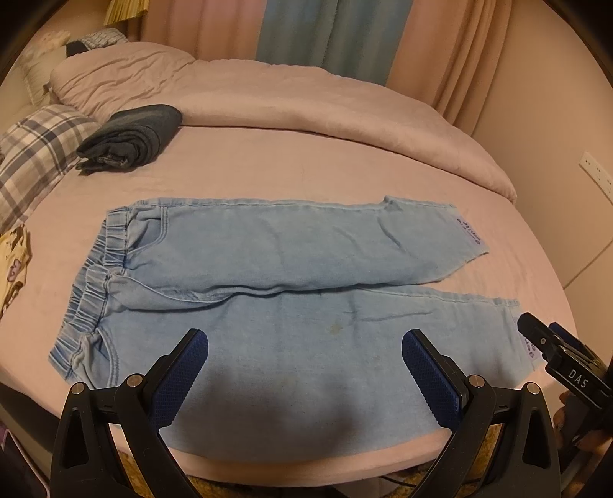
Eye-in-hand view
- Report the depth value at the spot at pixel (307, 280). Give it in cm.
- I'd say 24.6 cm.
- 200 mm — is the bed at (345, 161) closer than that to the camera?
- No
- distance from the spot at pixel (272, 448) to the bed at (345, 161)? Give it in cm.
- Around 49.9 cm.
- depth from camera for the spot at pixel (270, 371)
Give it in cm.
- The spot at pixel (270, 371) sits about 19.4 cm away.
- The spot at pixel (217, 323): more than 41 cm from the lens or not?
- No
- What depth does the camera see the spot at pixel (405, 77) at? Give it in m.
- Somewhere near 0.907 m.
